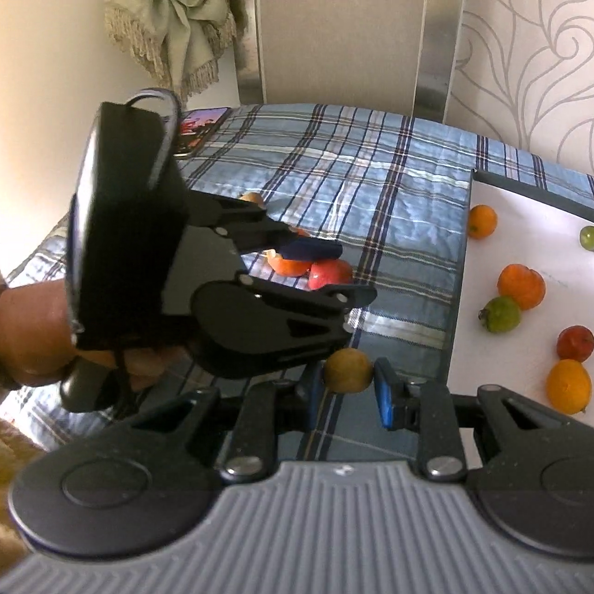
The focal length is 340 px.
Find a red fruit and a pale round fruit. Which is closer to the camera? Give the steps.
Red fruit: pixel (325, 271), depth ≈ 24.4 cm
Pale round fruit: pixel (348, 369), depth ≈ 13.3 cm
Compare the depths: 13.3 < 24.4
Closer to the camera: pale round fruit
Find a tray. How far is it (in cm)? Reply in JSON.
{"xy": [592, 288], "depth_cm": 27.3}
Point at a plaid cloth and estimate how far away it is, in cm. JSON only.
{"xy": [374, 181], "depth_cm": 36.7}
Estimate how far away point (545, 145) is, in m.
0.52
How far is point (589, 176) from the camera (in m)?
0.40
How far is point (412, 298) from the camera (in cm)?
26.3
